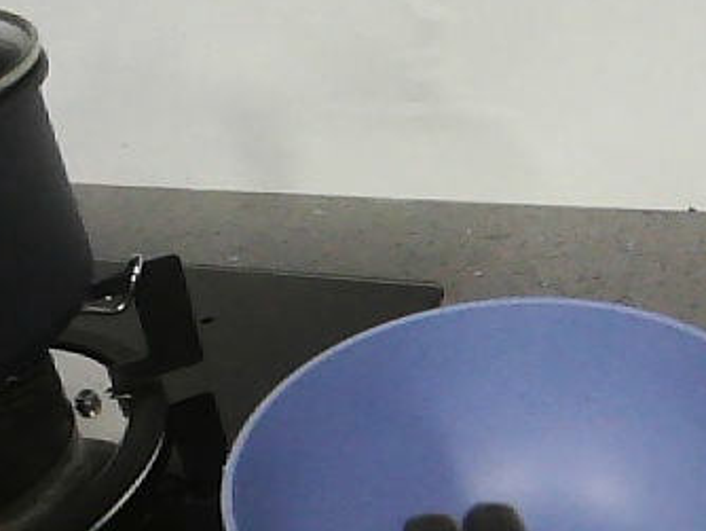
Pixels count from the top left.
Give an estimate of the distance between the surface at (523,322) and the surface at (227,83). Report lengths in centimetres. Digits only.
32.5
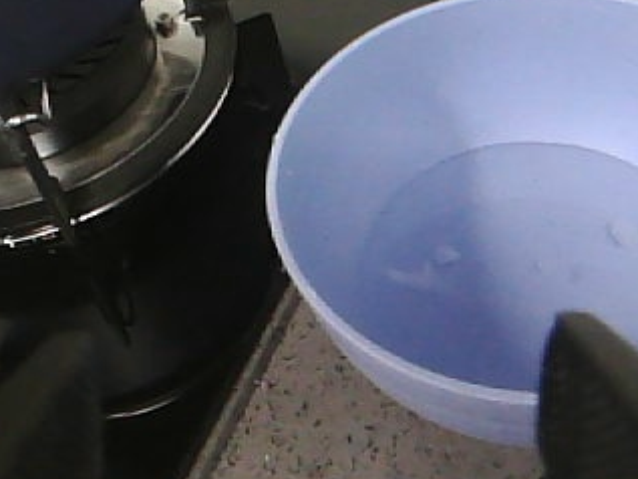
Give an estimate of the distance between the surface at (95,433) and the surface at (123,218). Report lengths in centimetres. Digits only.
26.4
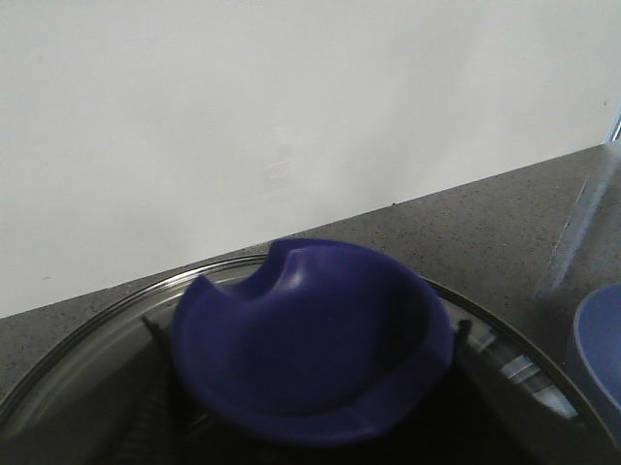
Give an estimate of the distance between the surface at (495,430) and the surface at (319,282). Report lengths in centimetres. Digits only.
5.1
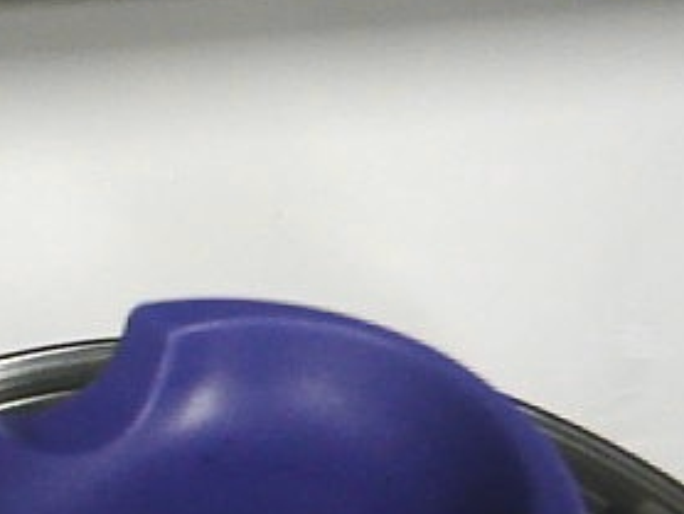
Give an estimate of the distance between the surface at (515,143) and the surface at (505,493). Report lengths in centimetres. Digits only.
37.5
